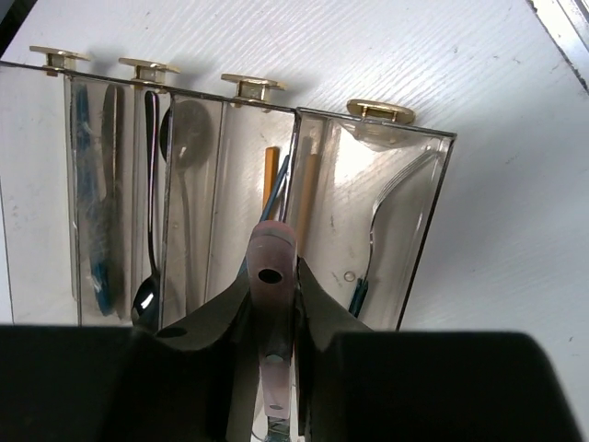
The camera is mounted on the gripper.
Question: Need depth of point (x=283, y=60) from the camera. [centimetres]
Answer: 24.9 centimetres, roughly.

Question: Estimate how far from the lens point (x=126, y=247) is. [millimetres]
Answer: That's 331 millimetres.

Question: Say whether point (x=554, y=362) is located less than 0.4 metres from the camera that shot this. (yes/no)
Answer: Yes

